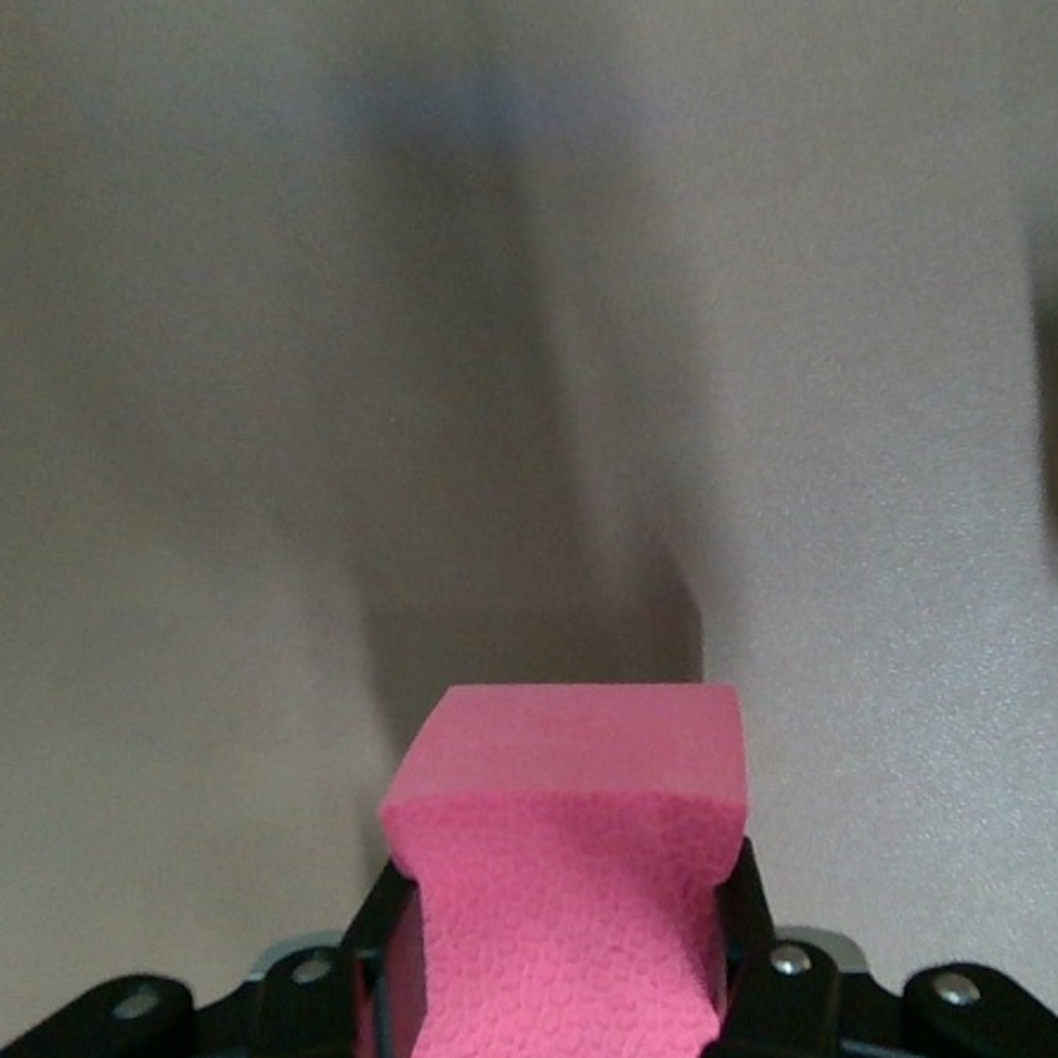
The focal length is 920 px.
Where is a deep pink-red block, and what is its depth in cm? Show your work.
Pixel: (564, 822)
Edge pixels: (420, 898), (713, 898)
Size in the image = 713 - 420 = 293 px
Actual size ~ 4.6 cm
Depth = focal length * actual size / size in the image = 920 * 4.6 / 293 = 14.4 cm
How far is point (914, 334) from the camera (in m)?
0.197
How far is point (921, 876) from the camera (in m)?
0.215
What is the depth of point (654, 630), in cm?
21.1
